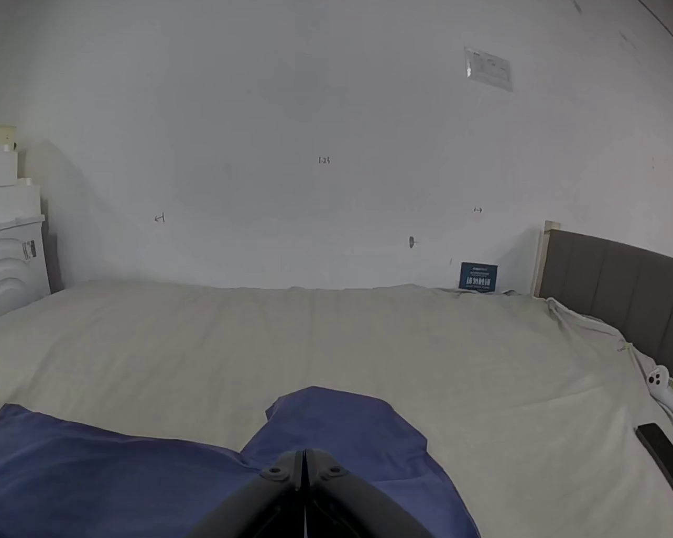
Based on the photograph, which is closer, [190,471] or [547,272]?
[190,471]

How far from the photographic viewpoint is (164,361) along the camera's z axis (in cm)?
45.3

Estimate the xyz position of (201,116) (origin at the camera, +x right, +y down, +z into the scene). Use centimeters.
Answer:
(-48.8, -60.0, 97.1)

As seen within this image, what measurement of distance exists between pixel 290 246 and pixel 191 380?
726 millimetres

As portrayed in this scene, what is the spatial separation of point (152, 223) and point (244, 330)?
0.74m

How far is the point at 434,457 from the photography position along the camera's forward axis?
0.29m

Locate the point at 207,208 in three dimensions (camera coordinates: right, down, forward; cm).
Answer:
(-47.4, -23.9, 103.9)

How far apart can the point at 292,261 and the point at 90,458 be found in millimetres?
925

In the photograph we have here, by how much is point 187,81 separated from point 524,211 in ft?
4.73

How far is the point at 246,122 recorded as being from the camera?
0.99 m

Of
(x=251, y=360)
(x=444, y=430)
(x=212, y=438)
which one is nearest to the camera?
(x=212, y=438)

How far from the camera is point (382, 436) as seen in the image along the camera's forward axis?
0.989 feet

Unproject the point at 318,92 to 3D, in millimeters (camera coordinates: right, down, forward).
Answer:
(-51, -652, 990)

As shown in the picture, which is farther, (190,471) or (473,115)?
(473,115)

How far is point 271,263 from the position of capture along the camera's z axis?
109.0 cm

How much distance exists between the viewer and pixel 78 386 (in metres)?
0.33

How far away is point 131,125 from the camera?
0.95 meters

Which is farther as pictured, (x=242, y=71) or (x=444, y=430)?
(x=242, y=71)

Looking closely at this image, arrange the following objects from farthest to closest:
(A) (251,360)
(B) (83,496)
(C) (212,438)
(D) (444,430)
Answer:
1. (A) (251,360)
2. (D) (444,430)
3. (C) (212,438)
4. (B) (83,496)

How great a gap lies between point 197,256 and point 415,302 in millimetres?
807

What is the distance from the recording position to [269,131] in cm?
100.5

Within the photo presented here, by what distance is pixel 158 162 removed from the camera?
0.99 meters

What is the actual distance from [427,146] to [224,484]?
1.16 meters
